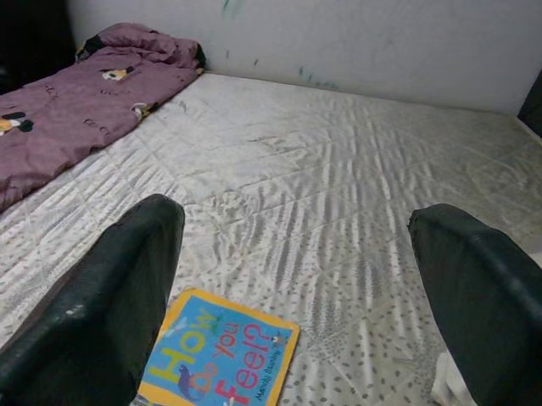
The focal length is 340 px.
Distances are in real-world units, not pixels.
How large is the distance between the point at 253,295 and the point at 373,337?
179 millimetres

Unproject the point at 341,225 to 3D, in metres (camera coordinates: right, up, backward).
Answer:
(0.135, -0.042, -0.673)

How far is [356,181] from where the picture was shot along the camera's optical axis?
2.643 ft

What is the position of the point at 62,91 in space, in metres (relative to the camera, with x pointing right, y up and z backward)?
(-0.618, 0.330, -1.024)

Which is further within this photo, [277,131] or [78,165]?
[277,131]

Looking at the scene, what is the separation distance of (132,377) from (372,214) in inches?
26.70

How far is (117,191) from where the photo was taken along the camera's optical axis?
2.306ft

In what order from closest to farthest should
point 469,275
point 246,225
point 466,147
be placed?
point 469,275 < point 246,225 < point 466,147

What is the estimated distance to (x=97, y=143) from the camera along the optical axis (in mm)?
826

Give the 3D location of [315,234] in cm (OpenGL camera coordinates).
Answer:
(8.1, -5.8, -64.5)

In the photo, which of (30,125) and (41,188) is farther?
(30,125)

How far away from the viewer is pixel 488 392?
0.234ft

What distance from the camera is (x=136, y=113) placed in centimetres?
96.2

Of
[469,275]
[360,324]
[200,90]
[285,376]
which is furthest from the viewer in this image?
[200,90]

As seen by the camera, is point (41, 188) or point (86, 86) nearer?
point (41, 188)

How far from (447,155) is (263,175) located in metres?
0.53

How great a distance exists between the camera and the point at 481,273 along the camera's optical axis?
7.0 centimetres

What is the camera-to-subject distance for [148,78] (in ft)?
3.84

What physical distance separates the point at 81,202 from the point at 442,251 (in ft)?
2.33

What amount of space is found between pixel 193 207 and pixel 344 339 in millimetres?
370

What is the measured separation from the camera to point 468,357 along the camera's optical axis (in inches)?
3.04

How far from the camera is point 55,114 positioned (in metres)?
0.92

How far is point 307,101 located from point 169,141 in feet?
1.75
